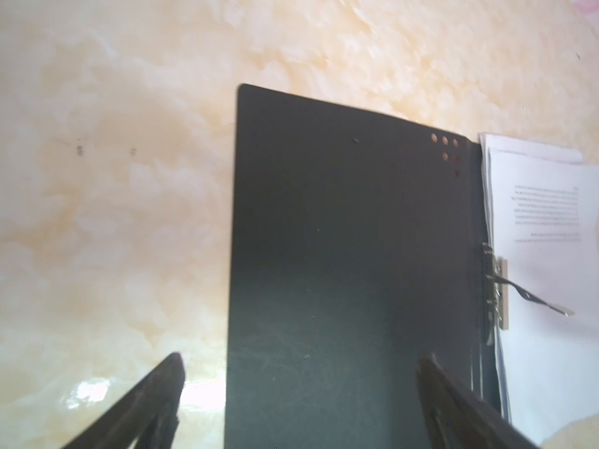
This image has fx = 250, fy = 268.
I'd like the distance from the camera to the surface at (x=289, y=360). 18.0 cm
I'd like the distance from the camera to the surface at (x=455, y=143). 26.1 cm
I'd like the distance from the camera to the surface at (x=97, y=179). 14.6 cm
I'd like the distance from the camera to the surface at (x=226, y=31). 18.1 cm
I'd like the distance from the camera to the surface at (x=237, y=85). 18.1 cm
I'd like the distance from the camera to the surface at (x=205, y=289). 16.4 cm
